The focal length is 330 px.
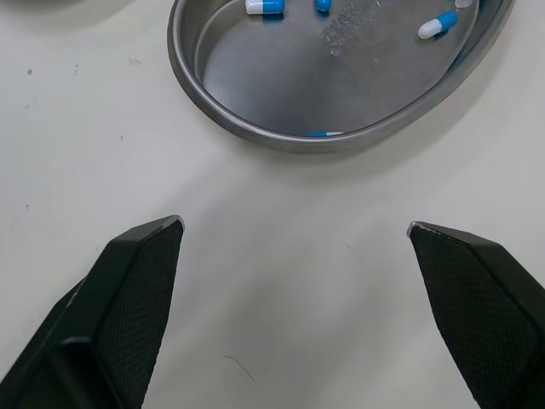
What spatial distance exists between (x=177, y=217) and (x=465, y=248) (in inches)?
3.03

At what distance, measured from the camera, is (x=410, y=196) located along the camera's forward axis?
145 mm

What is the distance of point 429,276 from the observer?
0.298 ft

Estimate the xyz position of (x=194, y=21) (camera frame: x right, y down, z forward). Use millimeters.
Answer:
(-35, -85, 150)

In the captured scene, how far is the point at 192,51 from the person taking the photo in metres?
0.152

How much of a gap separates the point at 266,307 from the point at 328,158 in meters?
0.070

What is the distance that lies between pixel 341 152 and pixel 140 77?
0.103 meters

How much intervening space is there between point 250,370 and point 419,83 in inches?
5.90

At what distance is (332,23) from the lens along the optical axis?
16.5cm

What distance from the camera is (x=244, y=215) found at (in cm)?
14.5

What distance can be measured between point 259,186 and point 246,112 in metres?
0.035

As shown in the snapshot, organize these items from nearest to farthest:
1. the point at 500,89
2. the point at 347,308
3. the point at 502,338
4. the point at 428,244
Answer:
the point at 502,338, the point at 428,244, the point at 347,308, the point at 500,89

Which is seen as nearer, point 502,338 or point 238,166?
point 502,338

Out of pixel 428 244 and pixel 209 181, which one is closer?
pixel 428 244

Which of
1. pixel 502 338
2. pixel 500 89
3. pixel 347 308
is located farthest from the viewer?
pixel 500 89

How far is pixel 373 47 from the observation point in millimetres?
164

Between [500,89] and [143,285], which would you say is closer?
[143,285]

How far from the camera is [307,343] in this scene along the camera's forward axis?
0.133 metres

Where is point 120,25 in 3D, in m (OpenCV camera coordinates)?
(-0.076, -0.091, 0.165)

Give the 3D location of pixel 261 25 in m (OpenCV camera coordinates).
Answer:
(-0.005, -0.090, 0.161)

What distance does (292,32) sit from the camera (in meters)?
0.163

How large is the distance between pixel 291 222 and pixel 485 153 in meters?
0.095

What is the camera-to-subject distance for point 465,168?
14.9 centimetres
